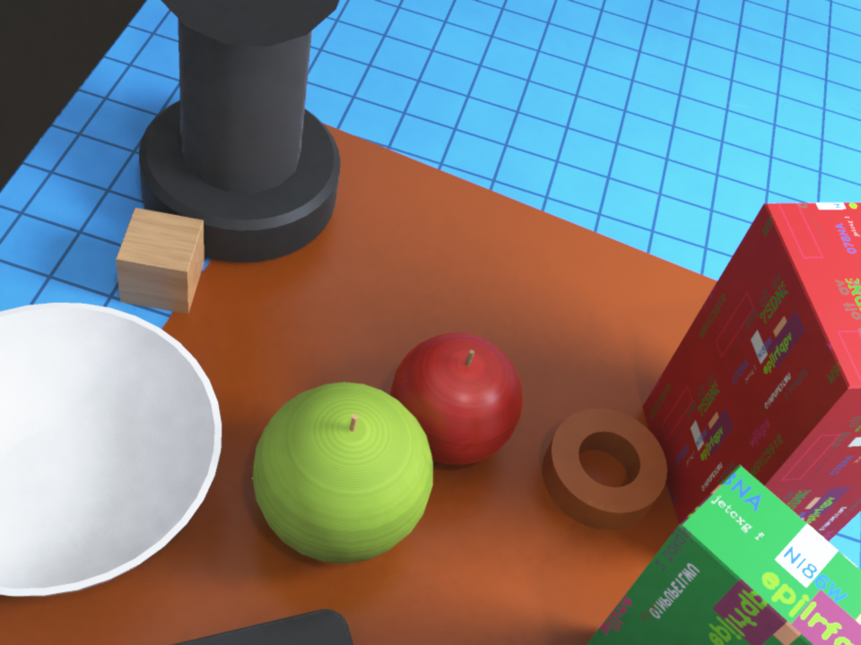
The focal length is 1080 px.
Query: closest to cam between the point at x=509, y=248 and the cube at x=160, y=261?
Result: the cube at x=160, y=261
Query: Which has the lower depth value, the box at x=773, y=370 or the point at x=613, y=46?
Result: the box at x=773, y=370
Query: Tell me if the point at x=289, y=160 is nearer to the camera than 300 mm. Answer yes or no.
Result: no
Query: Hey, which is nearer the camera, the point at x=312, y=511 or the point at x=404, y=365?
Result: the point at x=312, y=511
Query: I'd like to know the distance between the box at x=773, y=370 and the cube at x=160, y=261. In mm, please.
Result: 301 mm
